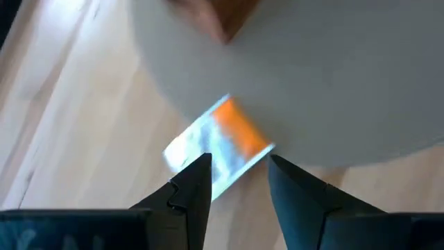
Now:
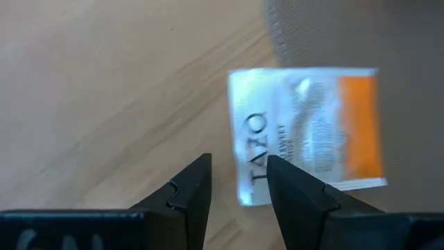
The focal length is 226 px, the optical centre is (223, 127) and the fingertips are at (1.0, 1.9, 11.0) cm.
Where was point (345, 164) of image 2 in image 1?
[241, 154]
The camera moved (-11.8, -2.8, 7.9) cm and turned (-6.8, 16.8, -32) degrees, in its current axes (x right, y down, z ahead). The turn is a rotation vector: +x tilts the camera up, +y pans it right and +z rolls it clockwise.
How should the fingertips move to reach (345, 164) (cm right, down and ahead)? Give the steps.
In image 1: (241, 154)
Lens distortion: small
Without the rotation = (241, 154) rotated by (6.8, -16.8, 32) degrees = (167, 116)
Shift in x = 167 - 345 = -178 px
Pixels from centre = 167 - 223 = -56 px
Depth = (focal length × move right - pixels from centre × move ahead) / shift = (226 × (-11.8) - (-56) × 7.9) / (-178) = (-2666.8 - (-442.4)) / (-178) = -2224.4 / (-178) = 12.5 cm
Right of the camera = (x - centre x) × depth / focal length = (345 - 223) × 12.5 / 226 = 6.7 cm
Down from the camera = (y - centre y) × depth / focal length = (164 - 127) × 12.5 / 226 = 2.0 cm
From the fingertips = (right, down, depth) - fingertips = (6.7, 2.0, 12.5) - (1.0, 1.9, 11.0) = (5.7, 0.1, 1.5) cm
Would closing now pinch that exact spot? no
